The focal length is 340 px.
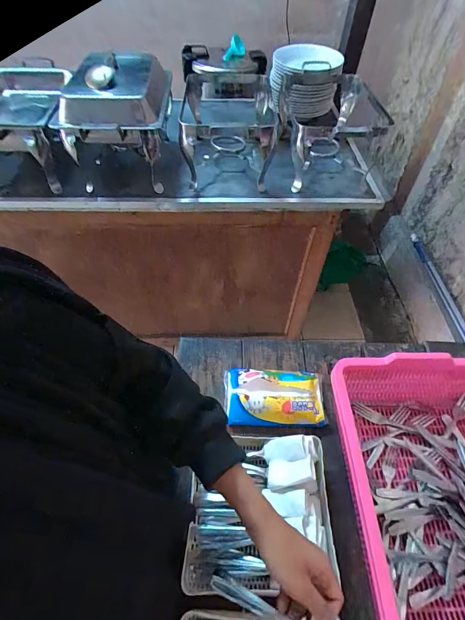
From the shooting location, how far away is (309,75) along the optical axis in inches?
38.72

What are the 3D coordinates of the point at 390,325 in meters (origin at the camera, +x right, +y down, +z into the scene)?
(0.820, 0.078, 1.775)

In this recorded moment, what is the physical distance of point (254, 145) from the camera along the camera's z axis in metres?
1.002

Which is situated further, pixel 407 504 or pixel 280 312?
pixel 280 312

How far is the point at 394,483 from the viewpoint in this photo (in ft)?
1.849

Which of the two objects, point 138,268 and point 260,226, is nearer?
point 260,226

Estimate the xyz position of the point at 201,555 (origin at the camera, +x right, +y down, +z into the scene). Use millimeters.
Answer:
(-45, 357, 497)

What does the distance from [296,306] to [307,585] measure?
109.6cm

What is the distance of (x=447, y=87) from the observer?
4.999ft

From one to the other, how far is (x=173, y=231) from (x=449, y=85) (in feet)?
4.767

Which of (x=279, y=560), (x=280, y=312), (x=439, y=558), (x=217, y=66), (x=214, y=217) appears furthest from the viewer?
(x=217, y=66)

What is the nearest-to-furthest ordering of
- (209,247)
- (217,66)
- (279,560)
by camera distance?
(279,560) < (209,247) < (217,66)

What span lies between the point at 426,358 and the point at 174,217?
2.243 feet

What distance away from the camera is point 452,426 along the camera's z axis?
622mm

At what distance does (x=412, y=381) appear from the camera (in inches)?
25.01

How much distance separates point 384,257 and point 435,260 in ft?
0.884

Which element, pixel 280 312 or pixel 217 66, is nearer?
pixel 280 312

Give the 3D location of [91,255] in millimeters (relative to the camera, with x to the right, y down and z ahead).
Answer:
(-435, -168, 1058)

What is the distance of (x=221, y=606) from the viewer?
463 millimetres

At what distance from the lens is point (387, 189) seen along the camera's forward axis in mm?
2084

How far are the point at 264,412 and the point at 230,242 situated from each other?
0.584 metres

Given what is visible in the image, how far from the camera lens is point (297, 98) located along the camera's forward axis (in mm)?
1065

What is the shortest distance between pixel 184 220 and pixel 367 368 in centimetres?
61.2
